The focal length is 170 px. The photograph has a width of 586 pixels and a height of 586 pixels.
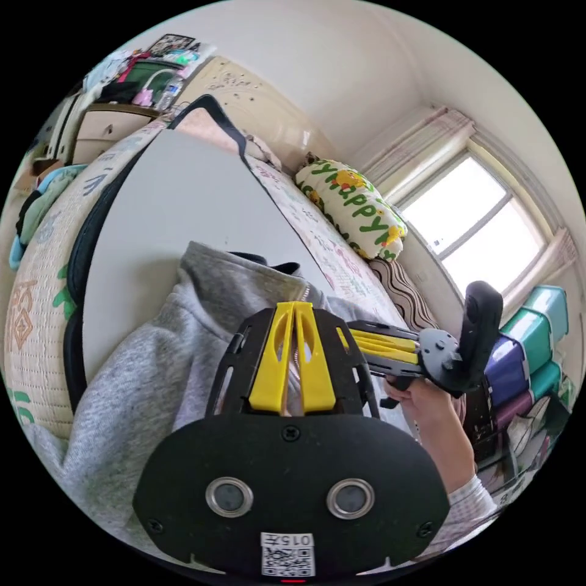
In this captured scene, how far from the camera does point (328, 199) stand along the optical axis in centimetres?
120.6

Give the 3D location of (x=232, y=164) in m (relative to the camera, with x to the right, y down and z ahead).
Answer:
(-0.268, -0.579, 0.577)

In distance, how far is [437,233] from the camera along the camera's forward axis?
138.6cm

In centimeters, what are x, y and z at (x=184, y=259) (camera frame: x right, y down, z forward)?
(-12.3, -4.3, 16.5)

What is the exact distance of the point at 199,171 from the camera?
0.35 m

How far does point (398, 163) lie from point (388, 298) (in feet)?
4.93

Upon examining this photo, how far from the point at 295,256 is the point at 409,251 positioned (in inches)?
60.72

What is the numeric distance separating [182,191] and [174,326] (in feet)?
0.97

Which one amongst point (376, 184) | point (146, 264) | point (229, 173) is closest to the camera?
point (146, 264)

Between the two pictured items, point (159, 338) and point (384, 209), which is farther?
point (384, 209)

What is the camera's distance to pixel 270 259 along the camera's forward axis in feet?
1.06

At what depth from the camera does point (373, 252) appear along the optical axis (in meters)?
1.18

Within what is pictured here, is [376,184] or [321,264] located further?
[376,184]

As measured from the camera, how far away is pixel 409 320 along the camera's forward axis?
1144 millimetres

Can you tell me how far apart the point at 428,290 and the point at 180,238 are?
1.81m

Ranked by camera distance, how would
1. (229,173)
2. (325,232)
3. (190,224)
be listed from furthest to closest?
(325,232)
(229,173)
(190,224)

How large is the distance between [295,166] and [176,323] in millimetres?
1967

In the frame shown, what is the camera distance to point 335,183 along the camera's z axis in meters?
1.15

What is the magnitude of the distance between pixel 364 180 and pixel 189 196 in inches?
56.29

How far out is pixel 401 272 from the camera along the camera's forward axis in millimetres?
1273

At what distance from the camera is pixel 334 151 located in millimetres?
1521

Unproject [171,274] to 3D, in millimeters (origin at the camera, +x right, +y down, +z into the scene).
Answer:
(-138, -27, 163)
